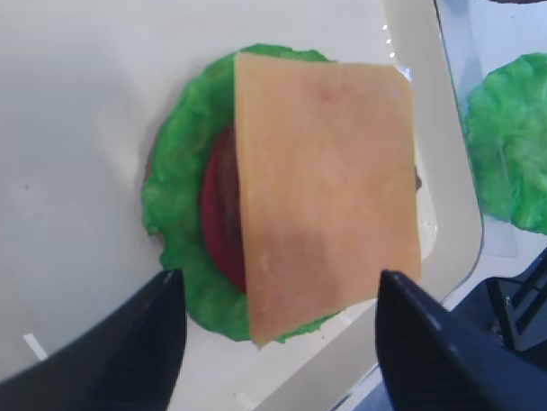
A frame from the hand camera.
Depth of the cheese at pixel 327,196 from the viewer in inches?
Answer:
approx. 5.7 inches
